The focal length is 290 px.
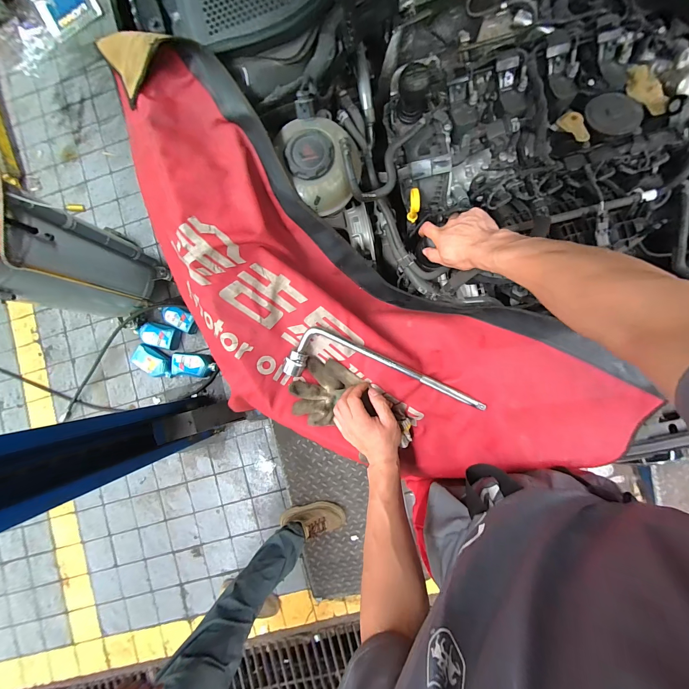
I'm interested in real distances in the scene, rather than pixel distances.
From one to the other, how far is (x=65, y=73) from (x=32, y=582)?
82.42 inches

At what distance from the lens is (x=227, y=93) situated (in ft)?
1.457

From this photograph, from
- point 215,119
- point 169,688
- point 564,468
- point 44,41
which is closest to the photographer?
point 215,119

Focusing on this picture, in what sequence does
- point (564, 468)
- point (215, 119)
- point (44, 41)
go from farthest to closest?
point (44, 41) → point (564, 468) → point (215, 119)

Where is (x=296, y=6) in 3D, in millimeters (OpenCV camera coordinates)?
(-71, -504, 436)

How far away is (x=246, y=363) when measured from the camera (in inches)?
20.75

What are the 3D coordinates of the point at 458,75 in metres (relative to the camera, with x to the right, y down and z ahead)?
(0.198, -0.464, 0.504)

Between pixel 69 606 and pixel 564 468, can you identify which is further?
pixel 69 606

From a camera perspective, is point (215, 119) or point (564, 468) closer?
point (215, 119)

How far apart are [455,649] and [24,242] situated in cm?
117.5

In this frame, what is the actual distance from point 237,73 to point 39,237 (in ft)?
2.464

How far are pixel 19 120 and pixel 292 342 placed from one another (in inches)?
66.34

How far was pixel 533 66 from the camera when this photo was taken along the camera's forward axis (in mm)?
500

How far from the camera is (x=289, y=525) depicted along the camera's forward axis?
3.715ft

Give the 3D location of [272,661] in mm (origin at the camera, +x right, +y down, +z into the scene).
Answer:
(-308, 1360, 1252)

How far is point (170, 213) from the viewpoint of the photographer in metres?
0.491

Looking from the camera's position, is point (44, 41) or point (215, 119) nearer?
point (215, 119)

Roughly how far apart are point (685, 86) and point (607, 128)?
5.14 inches

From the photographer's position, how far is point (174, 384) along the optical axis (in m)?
1.479

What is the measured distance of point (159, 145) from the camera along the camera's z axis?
0.466m

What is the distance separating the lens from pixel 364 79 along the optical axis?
0.556 m

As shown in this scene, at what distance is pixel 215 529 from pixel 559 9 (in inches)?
76.68

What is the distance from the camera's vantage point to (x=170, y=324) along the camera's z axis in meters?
1.391
